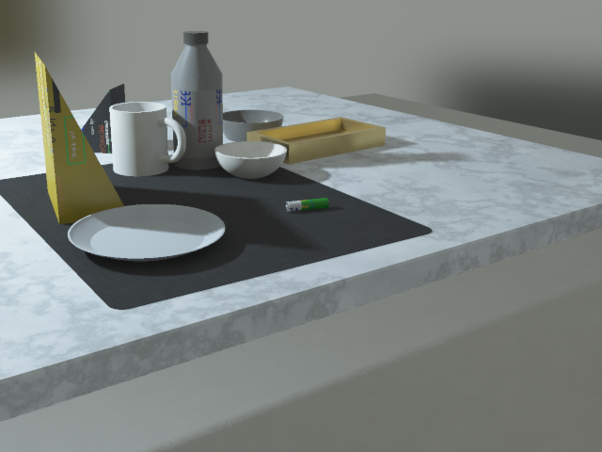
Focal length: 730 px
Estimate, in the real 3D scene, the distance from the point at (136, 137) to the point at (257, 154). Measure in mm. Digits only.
151
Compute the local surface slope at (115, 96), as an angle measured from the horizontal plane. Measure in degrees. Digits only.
90
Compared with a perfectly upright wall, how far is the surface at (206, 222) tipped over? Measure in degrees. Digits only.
62
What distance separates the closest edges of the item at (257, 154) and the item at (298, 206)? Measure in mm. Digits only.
98
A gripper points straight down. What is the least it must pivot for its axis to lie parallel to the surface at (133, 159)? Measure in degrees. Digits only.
0
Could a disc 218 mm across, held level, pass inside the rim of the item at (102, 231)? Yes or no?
No.
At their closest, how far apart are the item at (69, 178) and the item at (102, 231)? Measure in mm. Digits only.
5
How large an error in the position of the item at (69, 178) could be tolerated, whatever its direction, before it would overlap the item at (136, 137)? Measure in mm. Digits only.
42
